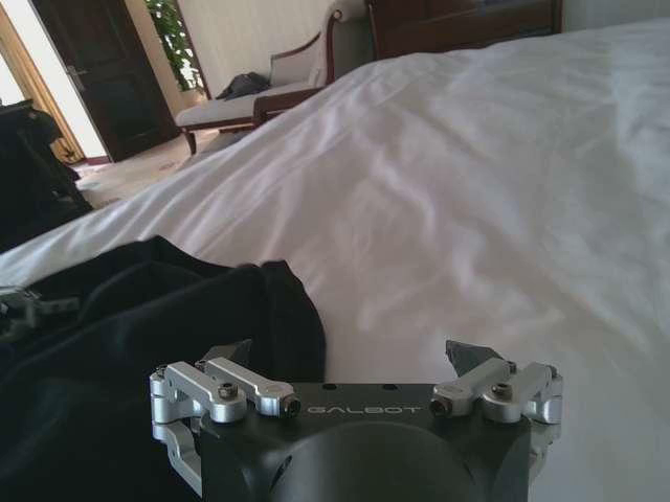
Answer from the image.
Q1. Depth reading at the spot at [589, 238]?
A1. 31.8 centimetres, roughly.

Q2. What's the distance from my viewpoint to the spot at [573, 413]?
A2. It's 20.2 centimetres away.

Q3. Answer this for the image: the spot at [630, 287] closer to the camera than the spot at [579, 219]? (yes/no)
A3. Yes.

Q4. Which of these is closer to the viewer: the spot at [404, 198] or the spot at [237, 43]?
A4. The spot at [404, 198] sits closer.

Q5. what depth is the spot at [34, 189] at
A5. The spot at [34, 189] sits about 277.4 centimetres away.

Q6. What's the spatial distance between the spot at [589, 238] and the spot at [237, 43]?
A6. Just about 411.8 centimetres.

